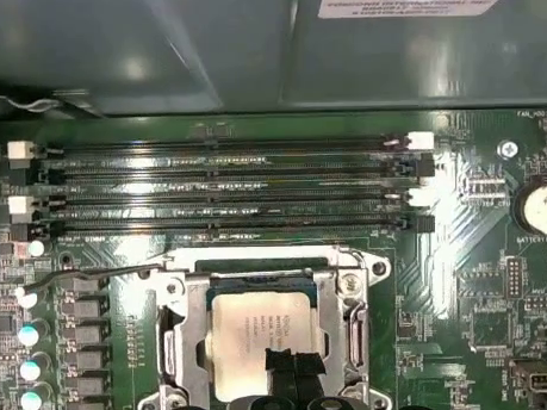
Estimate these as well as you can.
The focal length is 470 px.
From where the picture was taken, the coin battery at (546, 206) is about 7 in away.
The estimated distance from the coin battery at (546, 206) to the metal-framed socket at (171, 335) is 6 in.
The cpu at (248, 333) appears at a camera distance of 7 in.
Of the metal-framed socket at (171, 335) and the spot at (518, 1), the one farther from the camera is the metal-framed socket at (171, 335).
